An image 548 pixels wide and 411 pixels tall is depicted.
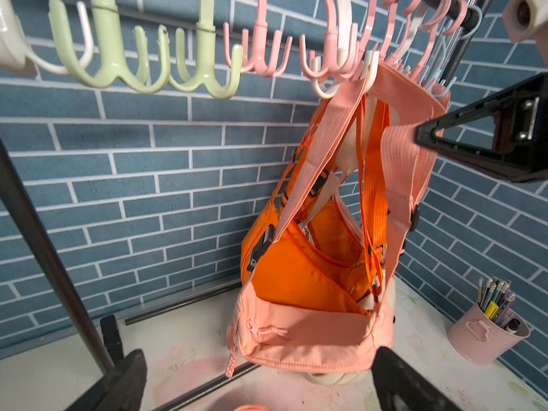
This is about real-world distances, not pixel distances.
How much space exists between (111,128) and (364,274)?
48.9 cm

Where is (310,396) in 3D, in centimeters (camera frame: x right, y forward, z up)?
(6.8, 42.2, -34.0)

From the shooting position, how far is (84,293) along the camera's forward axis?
0.439 m

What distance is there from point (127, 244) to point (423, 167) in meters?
0.495

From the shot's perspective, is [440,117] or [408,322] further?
[408,322]

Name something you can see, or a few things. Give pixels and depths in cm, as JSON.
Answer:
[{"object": "pink pen cup", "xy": [488, 331], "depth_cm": 53.0}]

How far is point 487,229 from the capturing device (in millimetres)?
634

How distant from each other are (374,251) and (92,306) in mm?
581

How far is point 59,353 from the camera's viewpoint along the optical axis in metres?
0.381

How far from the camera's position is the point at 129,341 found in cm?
42.2

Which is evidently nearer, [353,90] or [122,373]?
[122,373]

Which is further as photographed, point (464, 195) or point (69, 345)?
point (464, 195)

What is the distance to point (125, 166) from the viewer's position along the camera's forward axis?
372 mm

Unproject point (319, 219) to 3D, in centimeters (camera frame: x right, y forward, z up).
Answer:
(11.3, 59.6, -3.7)

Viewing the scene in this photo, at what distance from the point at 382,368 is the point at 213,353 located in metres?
0.450

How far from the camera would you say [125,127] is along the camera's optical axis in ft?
1.141

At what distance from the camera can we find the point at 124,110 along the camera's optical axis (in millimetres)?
338

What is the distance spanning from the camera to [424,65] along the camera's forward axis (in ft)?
1.357
